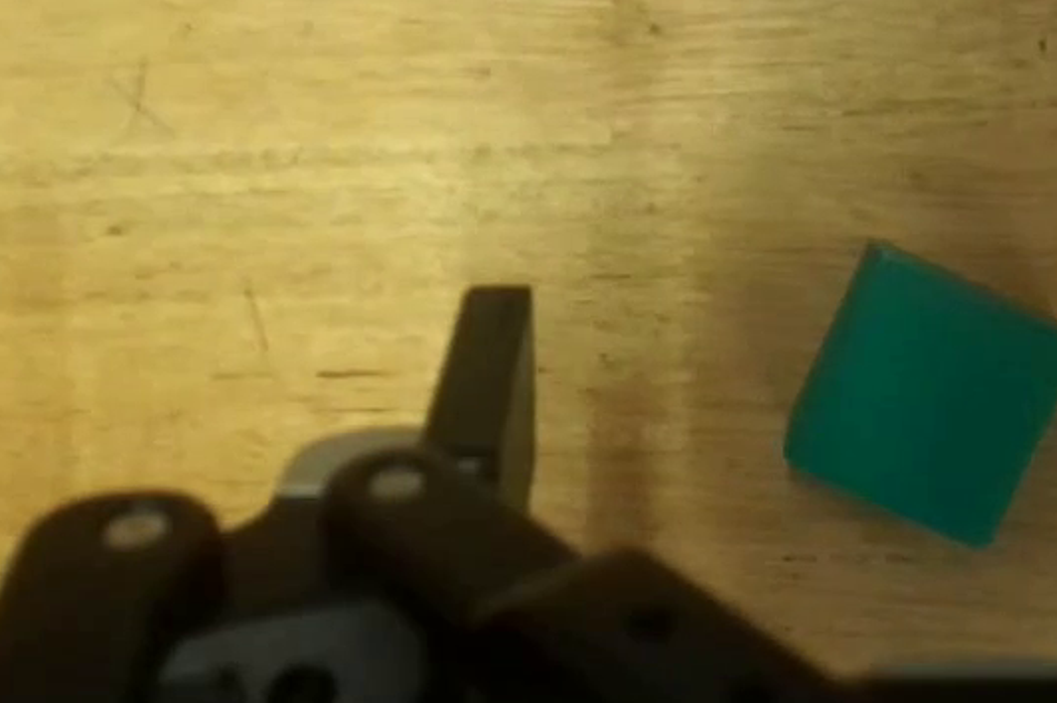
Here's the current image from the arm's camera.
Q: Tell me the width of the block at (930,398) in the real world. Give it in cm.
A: ~3.3 centimetres
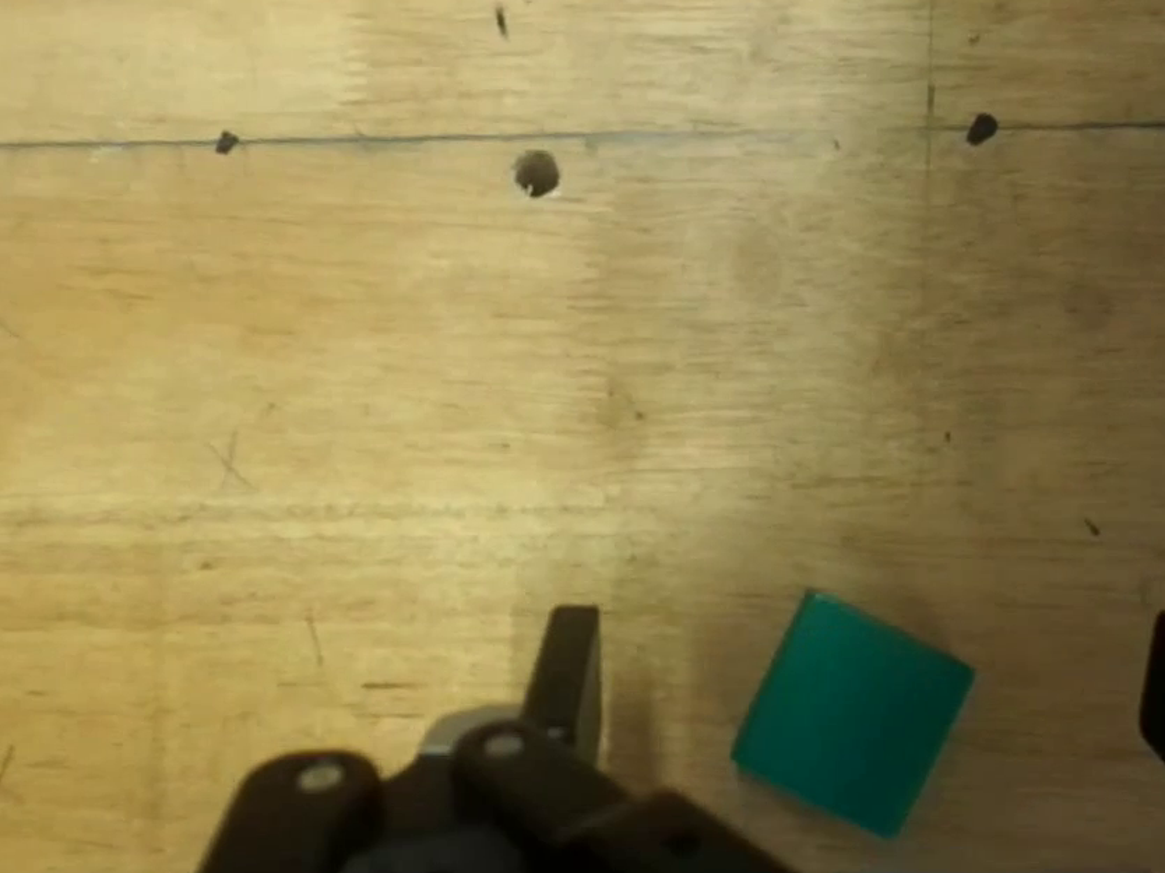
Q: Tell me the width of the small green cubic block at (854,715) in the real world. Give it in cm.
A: ~3.3 centimetres
